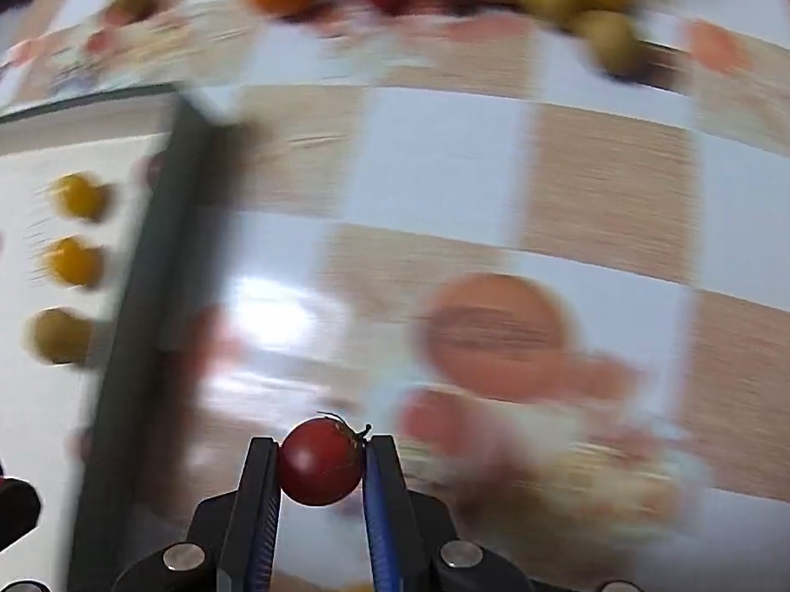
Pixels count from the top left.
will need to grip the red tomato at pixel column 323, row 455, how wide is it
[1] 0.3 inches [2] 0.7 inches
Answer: [2] 0.7 inches
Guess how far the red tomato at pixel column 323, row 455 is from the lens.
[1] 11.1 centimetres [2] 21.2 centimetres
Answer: [1] 11.1 centimetres
